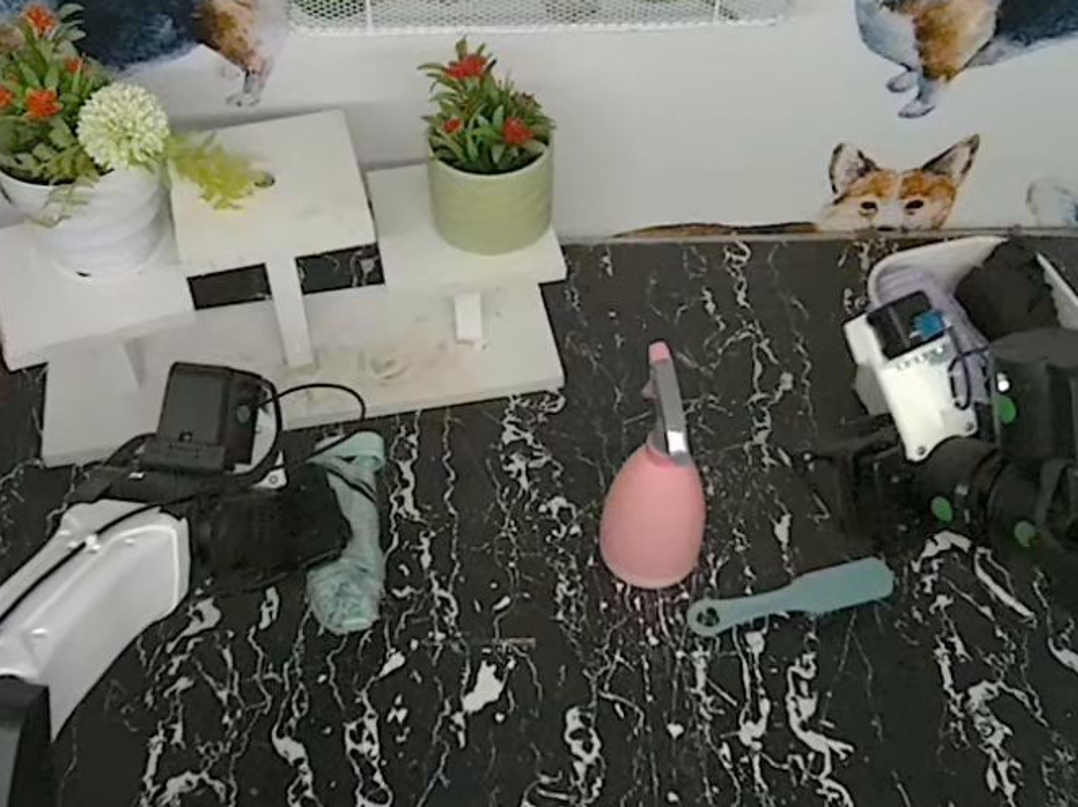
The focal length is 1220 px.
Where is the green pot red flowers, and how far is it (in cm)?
(490, 145), 92.6 cm
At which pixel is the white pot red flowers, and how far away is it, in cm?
(88, 165), 89.9 cm
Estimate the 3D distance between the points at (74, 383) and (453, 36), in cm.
48.6
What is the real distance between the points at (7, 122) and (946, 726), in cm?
83.9
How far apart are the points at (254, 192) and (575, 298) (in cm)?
37.5
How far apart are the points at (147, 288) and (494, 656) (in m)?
0.41
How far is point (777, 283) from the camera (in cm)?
122.0
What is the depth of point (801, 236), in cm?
128.5
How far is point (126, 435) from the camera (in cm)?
108.8
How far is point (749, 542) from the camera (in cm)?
102.2
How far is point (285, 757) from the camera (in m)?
0.90
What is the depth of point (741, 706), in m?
0.93
